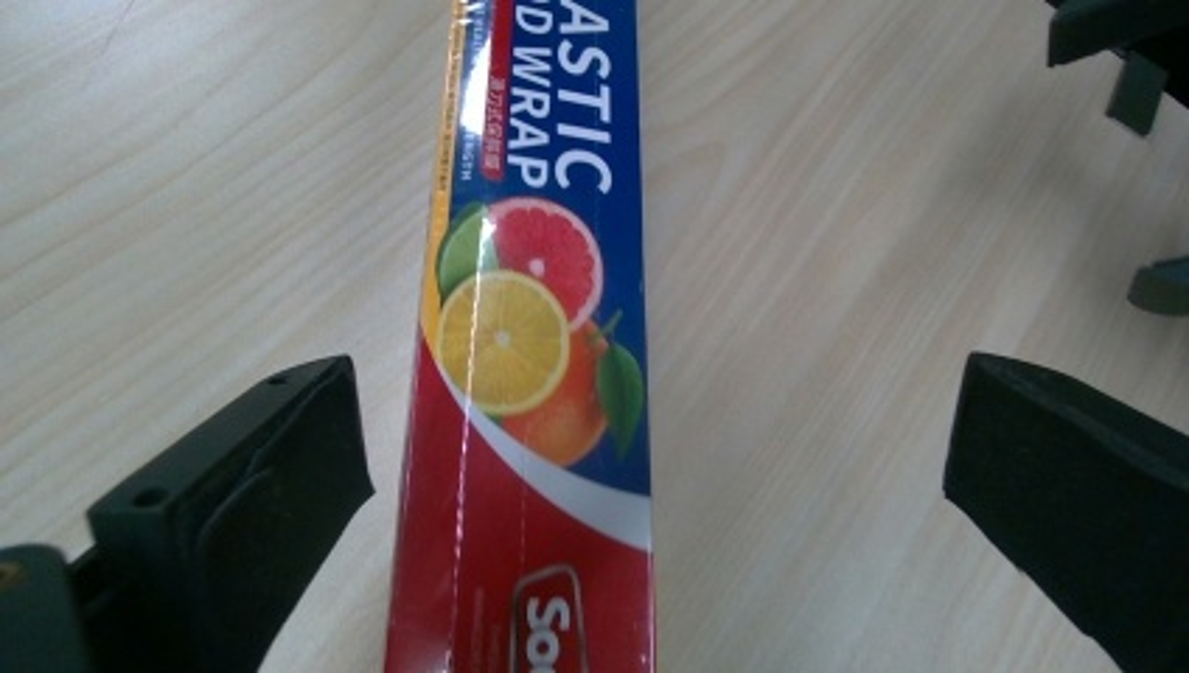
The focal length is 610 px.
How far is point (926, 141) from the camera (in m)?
0.239
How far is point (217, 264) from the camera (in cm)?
17.5
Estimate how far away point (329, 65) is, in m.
0.201
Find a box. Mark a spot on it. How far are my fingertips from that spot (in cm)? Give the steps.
Where the fingertips would meet: at (646, 377), depth ≈ 11.4 cm
Box: at (522, 573), depth ≈ 11.0 cm
Ahead = object depth - fingertip depth = 11.0 - 11.4 = -0.4 cm
Right of the fingertips ≈ -2.3 cm
Down from the fingertips ≈ 3.5 cm
Total distance = √(ahead² + right² + down²) = √((-0.4)² + (-2.3)² + 3.5²) = 4.2 cm
